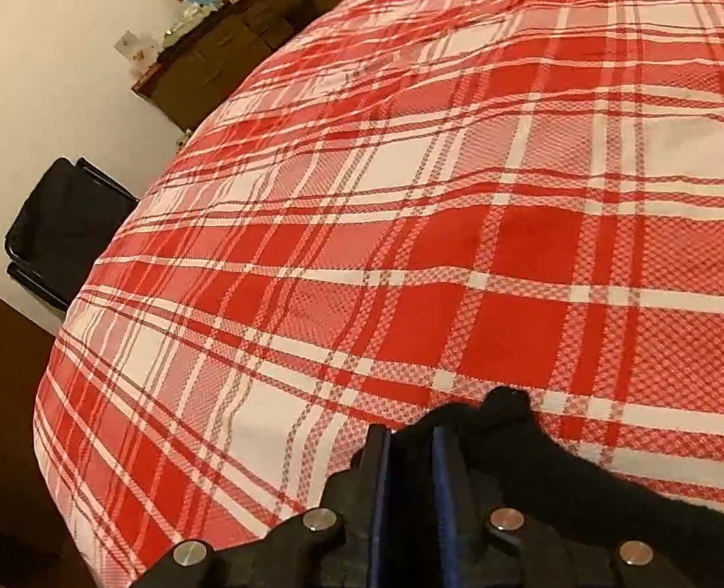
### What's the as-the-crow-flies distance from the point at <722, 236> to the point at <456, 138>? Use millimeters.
roughly 151 millimeters

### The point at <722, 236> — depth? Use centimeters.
roughly 10.9 centimeters

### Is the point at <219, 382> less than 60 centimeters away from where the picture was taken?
yes

